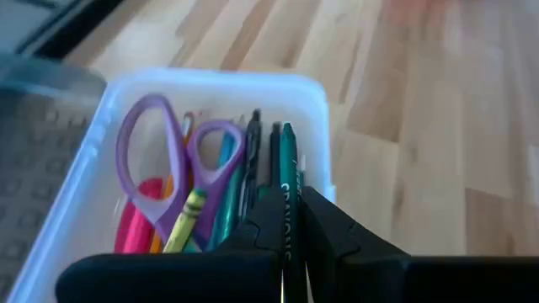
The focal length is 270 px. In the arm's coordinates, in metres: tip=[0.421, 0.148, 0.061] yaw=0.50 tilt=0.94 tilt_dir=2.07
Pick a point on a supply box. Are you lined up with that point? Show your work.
Supply box: at (313, 93)
Where the gripper would land if it went straight down: (296, 201)
Offset right in the picture ≈ 0.023 m
Offset up in the picture ≈ 0.115 m
Picture right, in the arm's axes = (cos(yaw), sin(yaw)) = (cos(0.50), sin(0.50)) = (0.878, 0.479)
Picture up, in the arm's axes = (-sin(yaw), cos(yaw)) = (-0.479, 0.878)
Move = offset right × picture right + offset up × picture up = 0.023 × (0.878, 0.479) + 0.115 × (-0.479, 0.878) = (-0.035, 0.112) m
New position = tip + move = (0.421, 0.148) + (-0.035, 0.112) = (0.386, 0.260) m
Distance to move = √((-0.035)² + 0.112²) = 0.117 m
Lined up (within 0.02 m)? 0.117 ≥ 0.02, so no
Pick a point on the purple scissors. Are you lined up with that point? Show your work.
Purple scissors: at (181, 160)
Where the gripper would land if it went straight down: (296, 201)
Offset right in the picture ≈ -0.063 m
Offset up in the picture ≈ 0.041 m
Picture right, in the arm's axes = (cos(yaw), sin(yaw)) = (cos(0.50), sin(0.50)) = (0.878, 0.479)
Picture up, in the arm's axes = (-sin(yaw), cos(yaw)) = (-0.479, 0.878)
Move = offset right × picture right + offset up × picture up = -0.063 × (0.878, 0.479) + 0.041 × (-0.479, 0.878) = (-0.075, 0.006) m
New position = tip + move = (0.421, 0.148) + (-0.075, 0.006) = (0.346, 0.154) m
Distance to move = √((-0.075)² + 0.006²) = 0.075 m
Lined up (within 0.02 m)? 0.075 ≥ 0.02, so no
